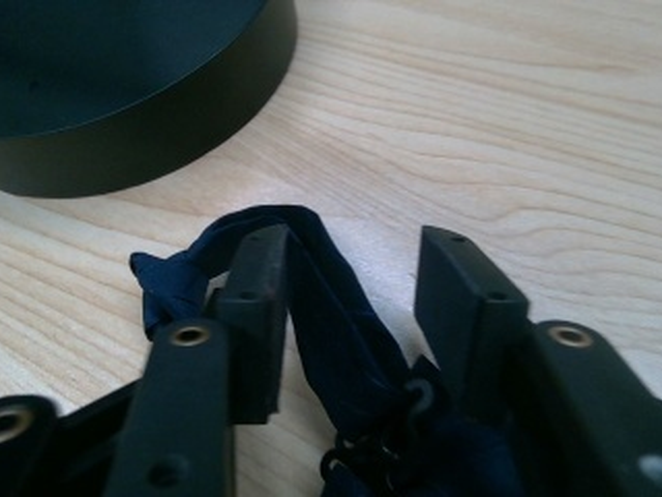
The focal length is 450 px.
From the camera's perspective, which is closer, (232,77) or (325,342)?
(325,342)

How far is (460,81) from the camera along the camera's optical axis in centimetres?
15.9

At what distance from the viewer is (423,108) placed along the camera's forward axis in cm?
15.5

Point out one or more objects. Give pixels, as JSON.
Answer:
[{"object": "dark blue fabric strap", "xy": [334, 301]}]

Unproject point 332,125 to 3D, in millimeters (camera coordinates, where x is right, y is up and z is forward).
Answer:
(0, 42, 154)

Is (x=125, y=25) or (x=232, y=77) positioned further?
(x=125, y=25)

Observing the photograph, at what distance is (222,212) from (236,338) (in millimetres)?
76

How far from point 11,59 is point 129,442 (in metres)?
0.205

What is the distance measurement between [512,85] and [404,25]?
0.050 m

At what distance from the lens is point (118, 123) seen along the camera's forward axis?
123mm

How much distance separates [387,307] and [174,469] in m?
0.079

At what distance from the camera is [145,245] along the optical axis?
0.136 metres

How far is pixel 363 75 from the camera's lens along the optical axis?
0.540 ft

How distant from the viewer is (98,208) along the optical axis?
0.145 m

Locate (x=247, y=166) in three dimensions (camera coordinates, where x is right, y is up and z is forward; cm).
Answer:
(-2.8, 2.7, 14.8)

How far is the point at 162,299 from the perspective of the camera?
104 mm

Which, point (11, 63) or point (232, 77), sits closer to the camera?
point (232, 77)

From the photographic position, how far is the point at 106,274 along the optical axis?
13.3 cm
